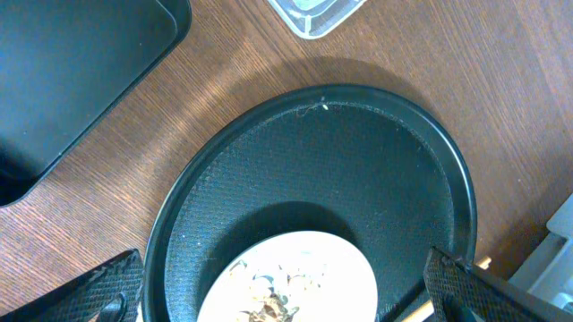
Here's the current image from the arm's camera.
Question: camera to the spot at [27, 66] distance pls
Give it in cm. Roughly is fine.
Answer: Roughly 20 cm.

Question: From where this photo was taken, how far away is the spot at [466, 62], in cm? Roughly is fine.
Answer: Roughly 33 cm.

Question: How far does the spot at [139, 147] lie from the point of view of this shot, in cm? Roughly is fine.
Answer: Roughly 23 cm.

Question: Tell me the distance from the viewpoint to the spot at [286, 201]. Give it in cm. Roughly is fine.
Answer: Roughly 28 cm.

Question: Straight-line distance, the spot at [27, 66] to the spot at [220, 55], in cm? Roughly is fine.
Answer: Roughly 13 cm.

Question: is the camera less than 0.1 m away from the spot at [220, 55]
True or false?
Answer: False.

